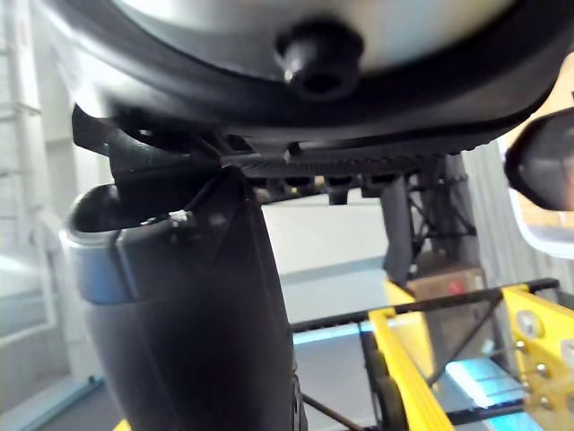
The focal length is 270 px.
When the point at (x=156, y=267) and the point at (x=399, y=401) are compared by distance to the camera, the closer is the point at (x=156, y=267).
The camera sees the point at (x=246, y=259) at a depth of 72 mm.
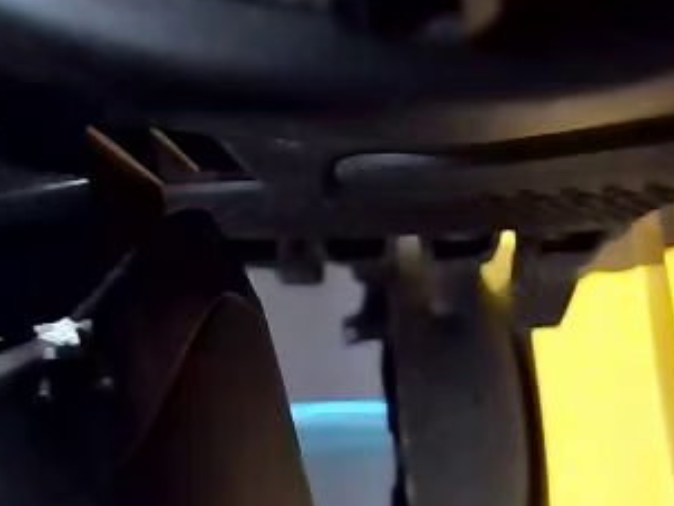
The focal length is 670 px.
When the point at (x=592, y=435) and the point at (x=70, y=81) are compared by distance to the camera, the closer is the point at (x=70, y=81).
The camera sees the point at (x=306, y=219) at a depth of 70 mm.
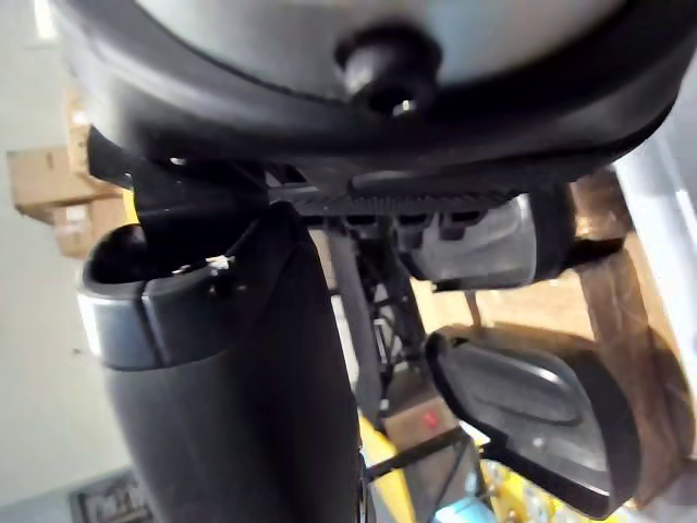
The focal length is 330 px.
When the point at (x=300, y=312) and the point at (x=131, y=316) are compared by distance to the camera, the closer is the point at (x=131, y=316).
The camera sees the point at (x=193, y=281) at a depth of 56 mm.
